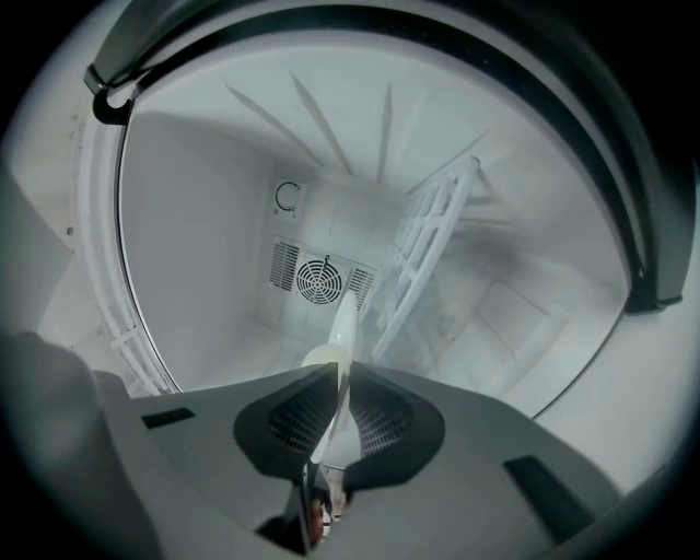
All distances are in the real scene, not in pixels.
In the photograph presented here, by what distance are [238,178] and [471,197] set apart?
25.6cm

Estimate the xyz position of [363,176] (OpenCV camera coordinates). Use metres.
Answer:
(0.020, -0.127, 0.181)

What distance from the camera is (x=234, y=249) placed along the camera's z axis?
22.3 centimetres

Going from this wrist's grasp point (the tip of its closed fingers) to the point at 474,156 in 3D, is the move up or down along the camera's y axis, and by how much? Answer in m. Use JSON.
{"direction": "up", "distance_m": 0.114}

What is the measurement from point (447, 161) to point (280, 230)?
0.251 meters

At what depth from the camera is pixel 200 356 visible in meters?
0.205

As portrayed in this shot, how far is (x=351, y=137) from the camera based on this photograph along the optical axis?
90 millimetres

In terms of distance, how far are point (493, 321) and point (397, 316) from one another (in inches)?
7.49

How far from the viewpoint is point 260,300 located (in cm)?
32.0

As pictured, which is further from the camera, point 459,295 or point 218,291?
point 459,295

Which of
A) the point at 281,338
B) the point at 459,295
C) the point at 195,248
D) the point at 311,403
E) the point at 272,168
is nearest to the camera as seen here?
the point at 311,403

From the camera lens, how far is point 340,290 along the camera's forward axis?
27.8cm

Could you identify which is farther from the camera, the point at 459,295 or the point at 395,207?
the point at 459,295

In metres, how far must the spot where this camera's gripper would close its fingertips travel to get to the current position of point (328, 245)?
0.188

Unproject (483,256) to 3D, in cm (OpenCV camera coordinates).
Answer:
(21.7, -4.0, 21.7)

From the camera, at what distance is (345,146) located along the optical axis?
0.108 meters

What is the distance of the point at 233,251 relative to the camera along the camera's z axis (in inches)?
8.73

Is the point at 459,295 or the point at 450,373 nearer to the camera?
the point at 450,373

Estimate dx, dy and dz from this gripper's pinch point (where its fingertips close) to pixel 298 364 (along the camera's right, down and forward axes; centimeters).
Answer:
(-9.4, 11.7, 20.2)

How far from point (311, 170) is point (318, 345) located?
32.6cm

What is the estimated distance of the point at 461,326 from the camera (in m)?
0.240

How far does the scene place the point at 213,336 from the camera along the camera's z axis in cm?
23.1

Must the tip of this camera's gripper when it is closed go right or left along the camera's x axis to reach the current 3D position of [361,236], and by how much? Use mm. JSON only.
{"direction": "right", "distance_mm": 28}

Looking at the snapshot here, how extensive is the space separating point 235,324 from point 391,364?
33.3 centimetres

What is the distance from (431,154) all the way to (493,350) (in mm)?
228

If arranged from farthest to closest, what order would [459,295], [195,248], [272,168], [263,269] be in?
[263,269] → [459,295] → [272,168] → [195,248]

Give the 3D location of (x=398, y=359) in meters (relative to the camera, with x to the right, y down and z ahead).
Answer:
(0.108, 0.165, 0.322)
